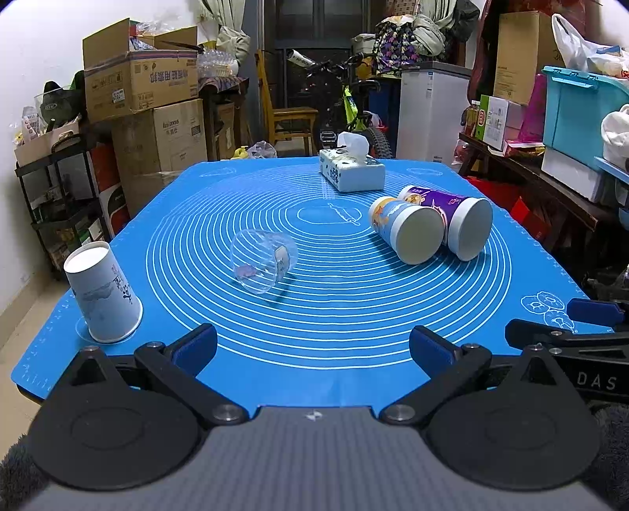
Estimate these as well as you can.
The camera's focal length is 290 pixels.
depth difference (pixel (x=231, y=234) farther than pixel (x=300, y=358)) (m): 0.167
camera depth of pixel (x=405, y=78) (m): 1.656
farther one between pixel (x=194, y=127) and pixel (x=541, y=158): pixel (x=194, y=127)
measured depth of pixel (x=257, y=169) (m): 0.633
